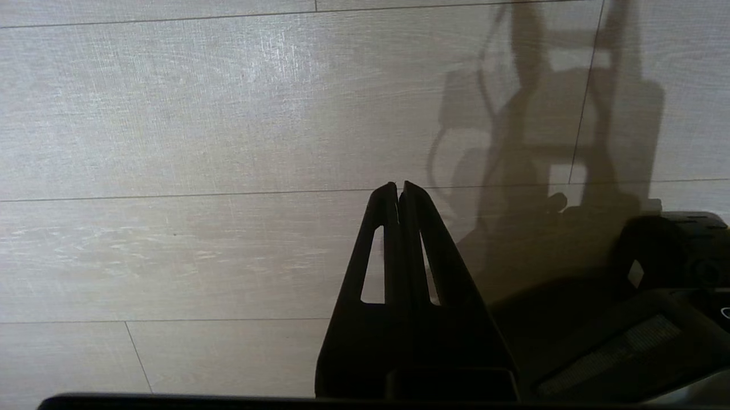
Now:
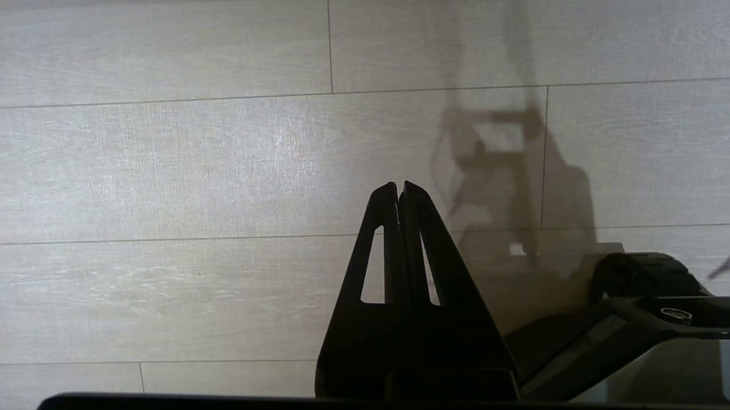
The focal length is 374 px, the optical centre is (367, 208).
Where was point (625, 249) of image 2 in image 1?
[663, 207]
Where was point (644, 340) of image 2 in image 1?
[703, 360]
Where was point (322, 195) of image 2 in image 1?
[309, 144]
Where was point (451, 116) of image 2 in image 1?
[471, 43]
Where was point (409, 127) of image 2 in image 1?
[417, 58]
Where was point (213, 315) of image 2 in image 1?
[196, 276]
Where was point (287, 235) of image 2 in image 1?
[271, 191]
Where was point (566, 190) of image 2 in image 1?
[605, 138]
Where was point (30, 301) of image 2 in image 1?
out of view
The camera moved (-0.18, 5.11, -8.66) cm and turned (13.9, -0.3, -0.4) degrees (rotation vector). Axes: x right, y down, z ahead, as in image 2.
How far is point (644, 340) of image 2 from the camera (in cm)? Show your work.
Match in image 1: (703, 360)
Lens distortion: small
Without the rotation = (703, 360) rotated by (-13.9, 0.3, 0.4) degrees = (755, 484)
Parallax in y = 484 - 340 = 144 px
Pixels from centre = 484 - 208 = 276 px
Depth = (focal length × move down - pixels from centre × move ahead) / parallax = (374 × 5.11 - 276 × (-8.66)) / 144 = (1911.14 - (-2390.16)) / 144 = 4301.3 / 144 = 29.9 cm
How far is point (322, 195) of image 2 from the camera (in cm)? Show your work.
Match in image 1: (309, 144)
Lens distortion: small
Without the rotation = (309, 144) rotated by (-13.9, 0.3, 0.4) degrees = (312, 235)
Parallax in y = 235 - 195 = 40 px
Pixels from centre = 235 - 208 = 27 px
Depth = (focal length × move down - pixels from centre × move ahead) / parallax = (374 × 5.11 - 27 × (-8.66)) / 40 = (1911.14 - (-233.82)) / 40 = 2144.96 / 40 = 53.6 cm
